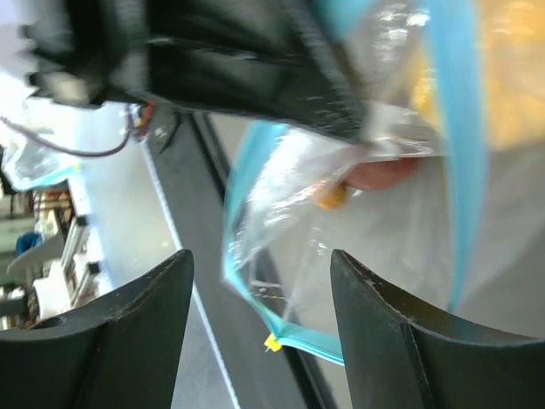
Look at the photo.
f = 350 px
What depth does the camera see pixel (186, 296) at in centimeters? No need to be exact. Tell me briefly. The camera is 13 cm from pixel (186, 296).
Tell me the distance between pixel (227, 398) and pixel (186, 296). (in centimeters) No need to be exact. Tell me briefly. I'd say 36 cm.
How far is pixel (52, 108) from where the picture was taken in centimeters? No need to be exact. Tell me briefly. Around 84 cm.
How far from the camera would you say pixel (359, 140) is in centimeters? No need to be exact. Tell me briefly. Its depth is about 13 cm.
